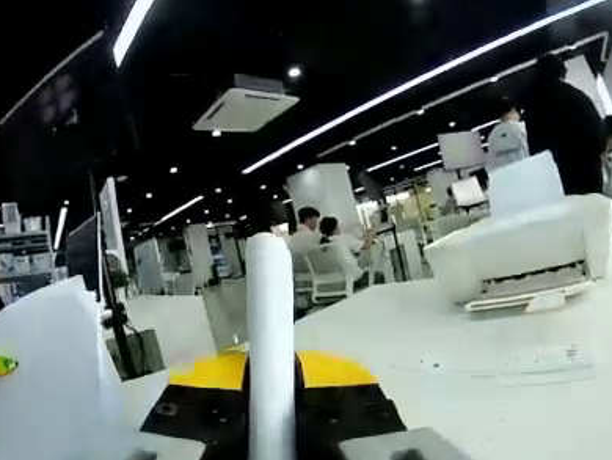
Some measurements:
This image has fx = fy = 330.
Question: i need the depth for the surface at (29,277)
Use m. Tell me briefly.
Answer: Its depth is about 3.5 m.

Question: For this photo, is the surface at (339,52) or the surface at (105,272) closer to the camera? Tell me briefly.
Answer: The surface at (105,272), I think.

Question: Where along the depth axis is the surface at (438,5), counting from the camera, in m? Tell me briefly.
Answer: It's 2.7 m away.

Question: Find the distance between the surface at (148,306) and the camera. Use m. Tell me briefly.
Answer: The depth is 2.0 m.

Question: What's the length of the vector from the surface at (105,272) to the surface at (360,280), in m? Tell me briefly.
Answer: roughly 2.7 m

